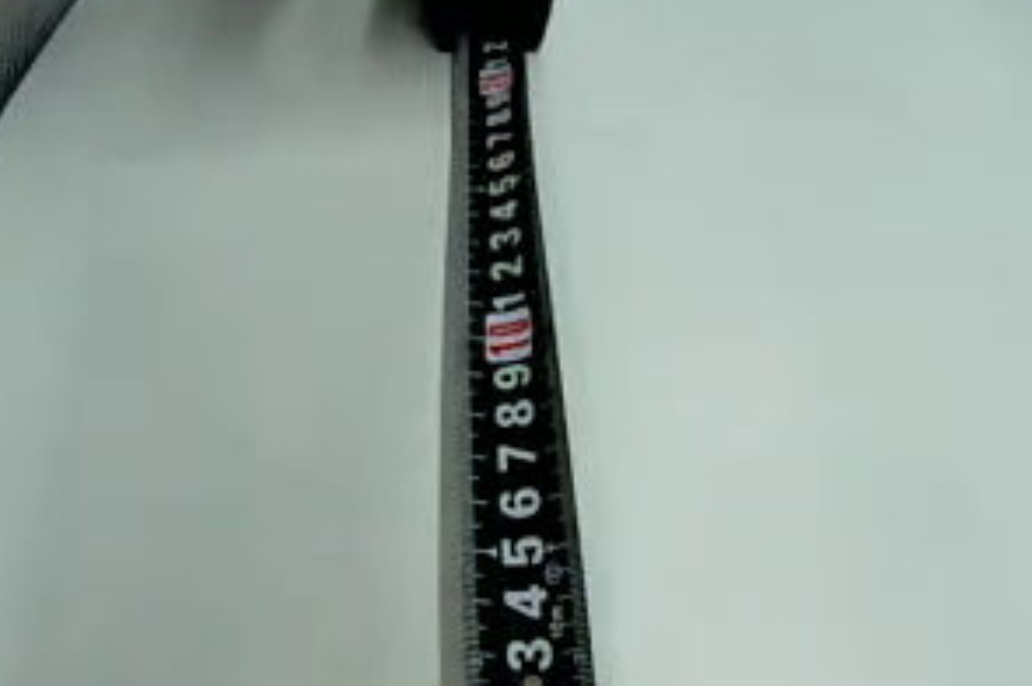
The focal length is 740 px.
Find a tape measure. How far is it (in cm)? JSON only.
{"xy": [529, 677], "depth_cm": 12.3}
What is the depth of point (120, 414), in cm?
16.4
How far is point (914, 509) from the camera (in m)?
0.162
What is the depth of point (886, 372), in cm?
18.0
